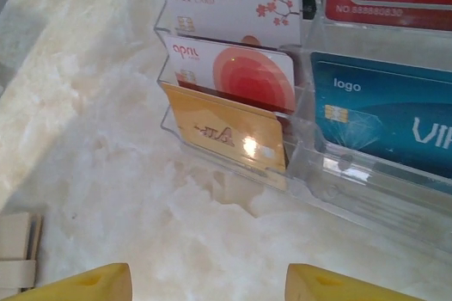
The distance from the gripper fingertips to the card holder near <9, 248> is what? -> 10.8 in
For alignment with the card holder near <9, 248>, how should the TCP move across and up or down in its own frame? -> 6.9 in to the left, 5.2 in down
